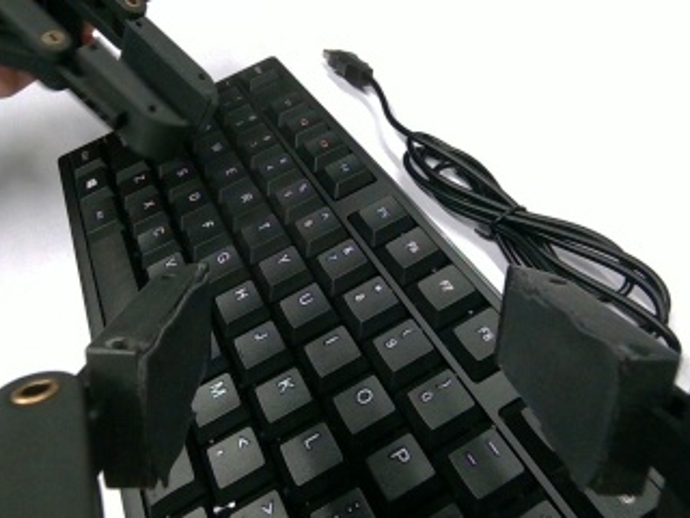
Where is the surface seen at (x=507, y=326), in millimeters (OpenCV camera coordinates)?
(32, 13, 95)

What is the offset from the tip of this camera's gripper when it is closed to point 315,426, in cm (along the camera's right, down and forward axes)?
(-0.8, 4.1, 1.9)

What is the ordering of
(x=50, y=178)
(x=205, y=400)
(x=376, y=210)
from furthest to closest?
(x=50, y=178)
(x=376, y=210)
(x=205, y=400)

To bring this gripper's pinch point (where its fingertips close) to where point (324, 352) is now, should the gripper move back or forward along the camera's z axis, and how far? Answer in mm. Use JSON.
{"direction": "forward", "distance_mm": 31}

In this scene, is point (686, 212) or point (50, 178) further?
point (50, 178)

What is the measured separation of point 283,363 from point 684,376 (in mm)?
121

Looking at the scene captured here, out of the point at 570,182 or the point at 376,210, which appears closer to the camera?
the point at 376,210

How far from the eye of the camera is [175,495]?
0.125 meters

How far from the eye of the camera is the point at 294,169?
0.194 m

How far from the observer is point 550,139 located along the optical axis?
217mm

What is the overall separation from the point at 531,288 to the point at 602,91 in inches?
7.42

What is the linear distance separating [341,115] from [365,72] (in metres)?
0.026

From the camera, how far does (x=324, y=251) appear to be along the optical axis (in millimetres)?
171

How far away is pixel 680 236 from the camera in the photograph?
17.9cm

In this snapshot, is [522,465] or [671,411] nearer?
[671,411]

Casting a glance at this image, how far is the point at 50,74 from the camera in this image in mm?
147

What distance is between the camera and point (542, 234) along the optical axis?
0.573 feet

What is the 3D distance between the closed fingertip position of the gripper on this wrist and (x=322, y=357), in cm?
3.9

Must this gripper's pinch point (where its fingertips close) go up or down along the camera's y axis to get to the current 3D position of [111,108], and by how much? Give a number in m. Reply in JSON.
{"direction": "up", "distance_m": 0.057}

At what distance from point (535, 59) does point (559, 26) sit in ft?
0.113

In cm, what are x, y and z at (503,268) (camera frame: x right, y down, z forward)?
(5.8, 0.4, 17.9)

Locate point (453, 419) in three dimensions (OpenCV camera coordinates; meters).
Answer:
(0.029, 0.043, 0.127)

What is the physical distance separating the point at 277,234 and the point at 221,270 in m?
0.025

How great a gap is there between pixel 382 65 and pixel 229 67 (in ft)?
0.316

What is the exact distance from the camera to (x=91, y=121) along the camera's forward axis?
0.271 m

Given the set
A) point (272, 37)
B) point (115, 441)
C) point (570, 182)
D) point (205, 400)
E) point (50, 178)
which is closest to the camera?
point (115, 441)

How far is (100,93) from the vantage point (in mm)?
149
